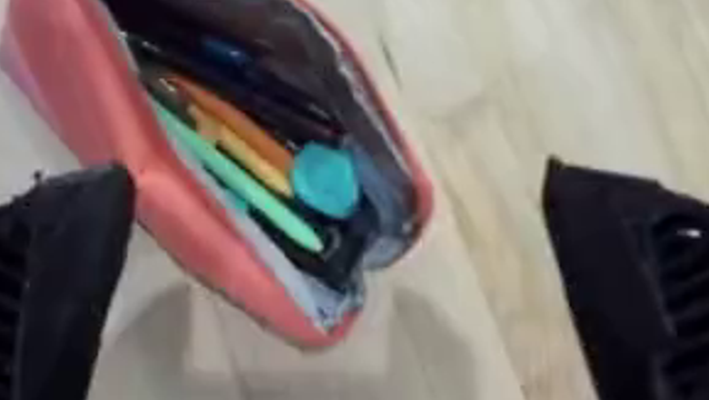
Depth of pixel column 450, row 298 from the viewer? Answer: 47.7 cm
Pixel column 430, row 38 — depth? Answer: 48.9 cm
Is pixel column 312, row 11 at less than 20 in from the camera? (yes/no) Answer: Yes
